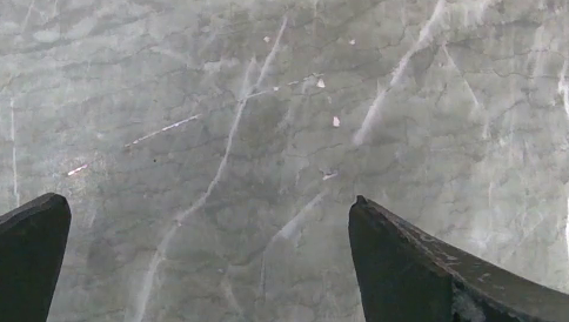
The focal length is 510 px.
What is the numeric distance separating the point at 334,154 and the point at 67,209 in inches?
3.68

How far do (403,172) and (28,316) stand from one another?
130mm

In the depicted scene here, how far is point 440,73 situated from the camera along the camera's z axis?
20.2cm

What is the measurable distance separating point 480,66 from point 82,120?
0.15 meters

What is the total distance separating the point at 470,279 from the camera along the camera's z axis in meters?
0.09

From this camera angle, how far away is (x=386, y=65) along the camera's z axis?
20.0cm

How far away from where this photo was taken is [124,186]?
173 mm

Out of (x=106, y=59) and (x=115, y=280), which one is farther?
(x=106, y=59)

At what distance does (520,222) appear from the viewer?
0.19 m

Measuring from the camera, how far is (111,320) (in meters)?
0.16

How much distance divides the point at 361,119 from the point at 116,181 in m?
0.09

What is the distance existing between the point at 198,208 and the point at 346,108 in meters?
0.07

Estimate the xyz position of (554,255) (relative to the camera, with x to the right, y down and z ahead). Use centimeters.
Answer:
(9.2, 3.2, 18.6)

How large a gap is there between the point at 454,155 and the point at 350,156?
3.8cm

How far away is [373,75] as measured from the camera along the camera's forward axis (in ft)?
0.65

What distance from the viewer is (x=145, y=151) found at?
7.00 inches

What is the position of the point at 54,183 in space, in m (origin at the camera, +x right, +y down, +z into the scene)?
(-0.081, 0.008, 0.170)

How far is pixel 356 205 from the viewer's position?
146 millimetres

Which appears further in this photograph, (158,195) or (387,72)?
(387,72)

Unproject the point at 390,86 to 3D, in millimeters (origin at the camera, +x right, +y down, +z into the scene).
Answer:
(40, -29, 198)

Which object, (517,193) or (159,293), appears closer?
(159,293)
